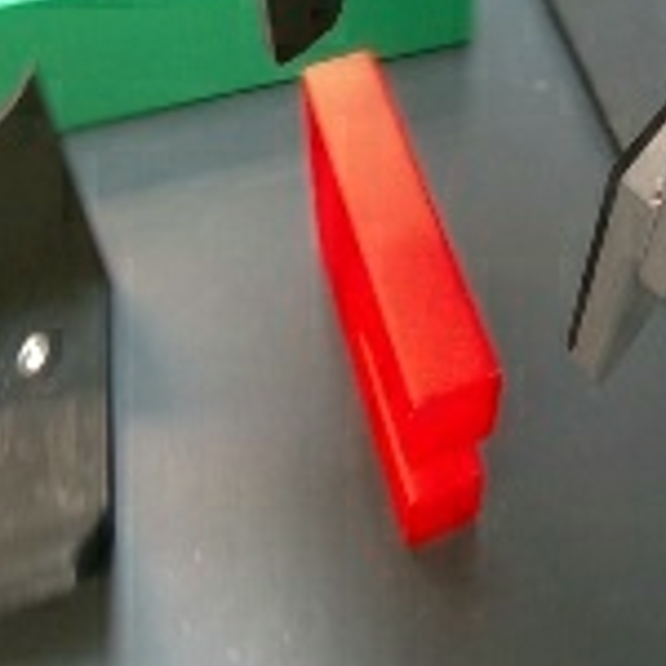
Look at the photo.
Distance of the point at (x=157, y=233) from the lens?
about 27.9 centimetres
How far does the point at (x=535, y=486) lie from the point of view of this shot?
about 22.0 centimetres
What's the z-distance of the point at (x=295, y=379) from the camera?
about 24.4 centimetres
